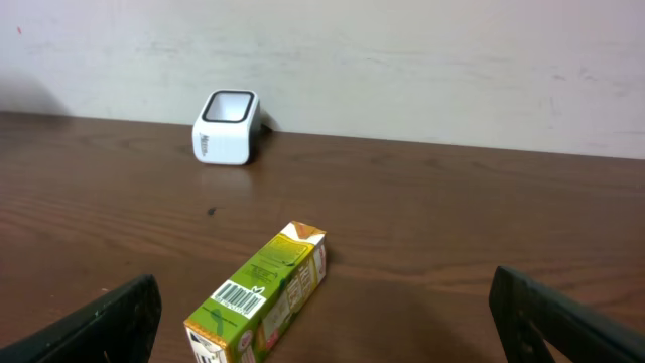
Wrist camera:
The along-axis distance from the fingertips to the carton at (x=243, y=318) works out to 8.4 cm.
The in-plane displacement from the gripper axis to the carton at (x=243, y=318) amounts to 5.0 cm left and 9.9 cm down.
